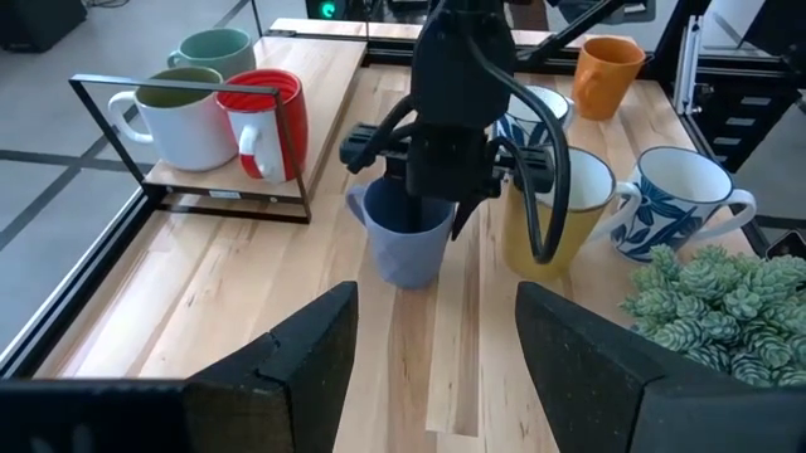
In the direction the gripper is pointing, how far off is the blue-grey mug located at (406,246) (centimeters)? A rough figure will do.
About 25 cm.
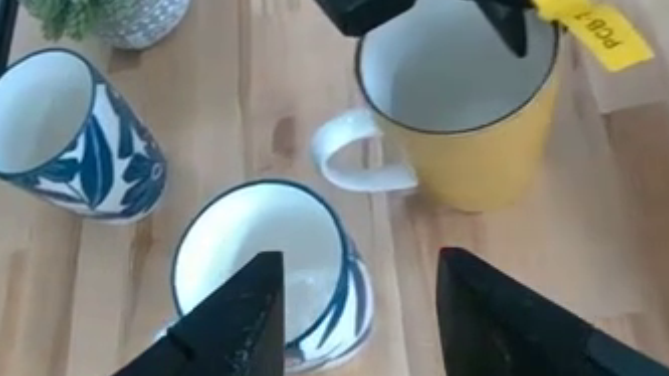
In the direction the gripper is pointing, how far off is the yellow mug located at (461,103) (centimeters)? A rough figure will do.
About 21 cm.
